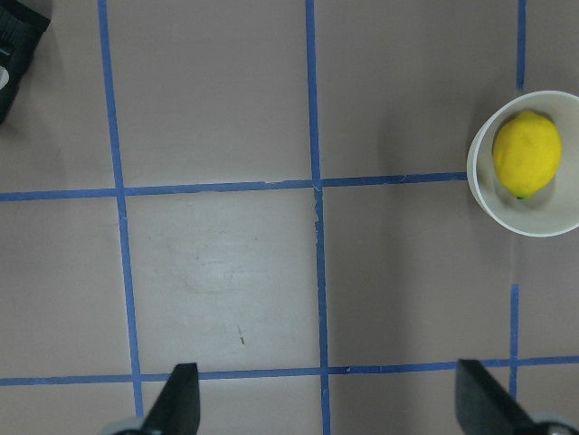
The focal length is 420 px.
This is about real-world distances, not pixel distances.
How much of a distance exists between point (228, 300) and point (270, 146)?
197mm

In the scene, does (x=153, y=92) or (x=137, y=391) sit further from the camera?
(x=137, y=391)

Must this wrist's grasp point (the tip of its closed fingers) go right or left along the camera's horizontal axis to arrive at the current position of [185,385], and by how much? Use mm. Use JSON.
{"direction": "left", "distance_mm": 45}

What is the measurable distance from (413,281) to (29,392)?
514 millimetres

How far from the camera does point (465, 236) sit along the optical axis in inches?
20.19

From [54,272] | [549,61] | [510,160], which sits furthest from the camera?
[54,272]

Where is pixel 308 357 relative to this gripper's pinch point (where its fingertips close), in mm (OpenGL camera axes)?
(9, -118, -372)

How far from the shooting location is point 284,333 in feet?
1.737

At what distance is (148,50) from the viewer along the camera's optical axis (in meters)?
0.489

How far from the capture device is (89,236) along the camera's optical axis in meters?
0.516

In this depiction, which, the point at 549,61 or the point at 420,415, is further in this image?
the point at 420,415

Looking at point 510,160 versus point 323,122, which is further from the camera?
point 323,122

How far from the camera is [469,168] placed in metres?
0.460

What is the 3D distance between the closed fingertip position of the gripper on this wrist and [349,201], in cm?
36.2

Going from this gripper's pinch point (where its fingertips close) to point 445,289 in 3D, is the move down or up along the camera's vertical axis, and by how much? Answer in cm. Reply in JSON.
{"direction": "down", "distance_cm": 3.0}

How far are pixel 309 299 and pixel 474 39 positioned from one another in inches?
14.30

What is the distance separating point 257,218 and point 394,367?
0.257 metres

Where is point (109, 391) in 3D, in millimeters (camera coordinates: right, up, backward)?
(-236, -223, -540)

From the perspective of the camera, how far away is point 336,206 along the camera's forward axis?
50.9 centimetres

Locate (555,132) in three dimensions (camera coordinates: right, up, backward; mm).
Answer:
(280, 92, -445)

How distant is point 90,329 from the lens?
0.531 metres

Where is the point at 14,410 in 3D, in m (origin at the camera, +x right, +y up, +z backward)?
(-0.362, -0.249, -0.544)

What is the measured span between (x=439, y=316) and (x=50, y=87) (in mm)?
547

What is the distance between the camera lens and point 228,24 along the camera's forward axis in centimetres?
48.5

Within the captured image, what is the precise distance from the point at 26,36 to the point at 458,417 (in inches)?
21.90

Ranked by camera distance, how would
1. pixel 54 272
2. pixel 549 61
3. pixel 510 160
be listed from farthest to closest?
1. pixel 54 272
2. pixel 549 61
3. pixel 510 160

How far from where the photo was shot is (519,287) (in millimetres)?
520
